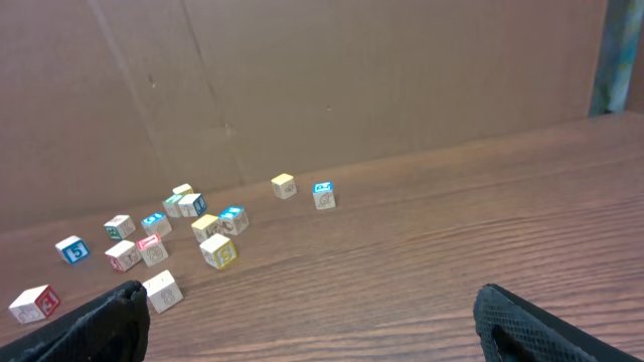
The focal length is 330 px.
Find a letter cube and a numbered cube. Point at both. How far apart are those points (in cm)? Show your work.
Letter cube: at (124, 255), depth ~ 44.8 cm
Numbered cube: at (72, 249), depth ~ 50.8 cm
Difference in the image plane ~ 11.7 cm
Depth difference = 50.8 - 44.8 = 6.0 cm
Distance = sqrt(difference in the image plane**2 + depth difference**2) = sqrt(11.7**2 + 6.0**2) = 13.1 cm
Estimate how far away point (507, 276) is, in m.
0.310
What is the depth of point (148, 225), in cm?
51.0
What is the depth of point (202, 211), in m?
0.569
